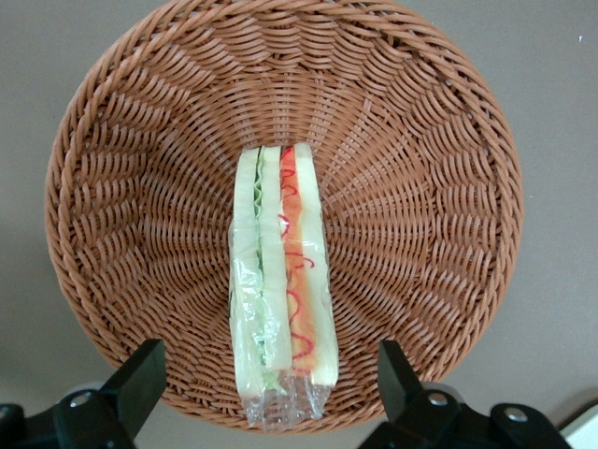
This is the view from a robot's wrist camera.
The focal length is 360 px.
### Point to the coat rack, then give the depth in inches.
This photo doesn't show any coat rack.

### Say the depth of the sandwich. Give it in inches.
roughly 7 inches

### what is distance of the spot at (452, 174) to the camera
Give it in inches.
roughly 9 inches

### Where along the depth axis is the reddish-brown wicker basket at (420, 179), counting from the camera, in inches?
roughly 10 inches

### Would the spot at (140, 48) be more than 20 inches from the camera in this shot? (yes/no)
no

